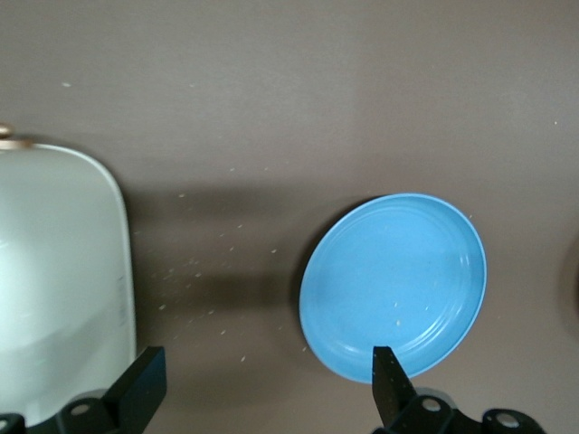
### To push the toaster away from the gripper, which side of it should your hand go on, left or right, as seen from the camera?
Right.

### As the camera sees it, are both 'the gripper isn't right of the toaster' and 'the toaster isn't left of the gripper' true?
No.

